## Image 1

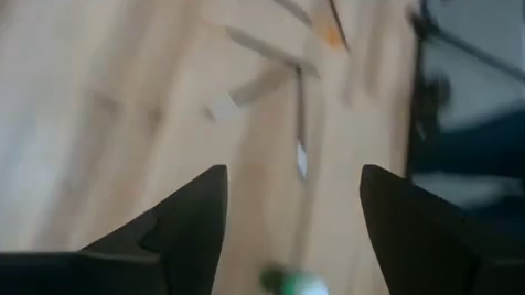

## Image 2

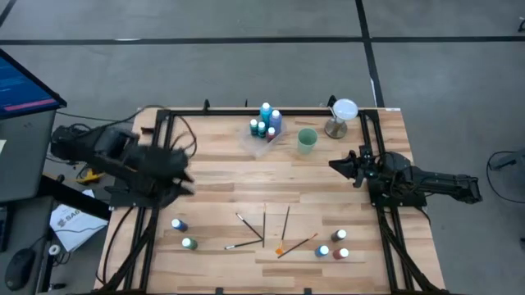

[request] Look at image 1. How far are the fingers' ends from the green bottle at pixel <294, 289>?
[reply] 24.5 cm.
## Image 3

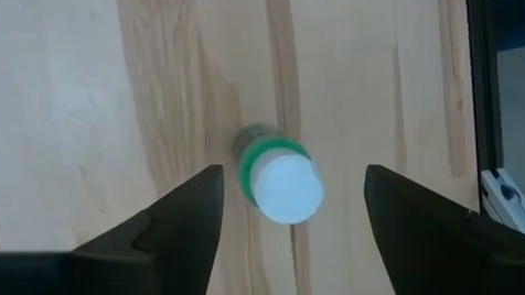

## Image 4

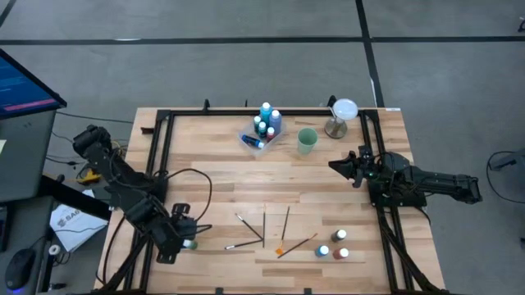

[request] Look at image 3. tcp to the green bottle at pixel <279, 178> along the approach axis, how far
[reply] 2.3 cm.
